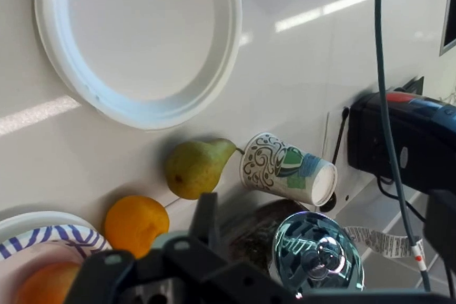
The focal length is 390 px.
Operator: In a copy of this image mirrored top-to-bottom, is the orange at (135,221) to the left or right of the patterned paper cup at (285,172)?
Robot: left
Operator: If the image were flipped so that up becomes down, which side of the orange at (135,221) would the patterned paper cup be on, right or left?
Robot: right
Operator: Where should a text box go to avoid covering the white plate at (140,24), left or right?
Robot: right
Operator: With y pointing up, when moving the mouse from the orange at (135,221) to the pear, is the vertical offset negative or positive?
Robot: positive
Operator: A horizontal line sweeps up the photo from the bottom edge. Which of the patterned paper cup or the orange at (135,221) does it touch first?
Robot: the orange
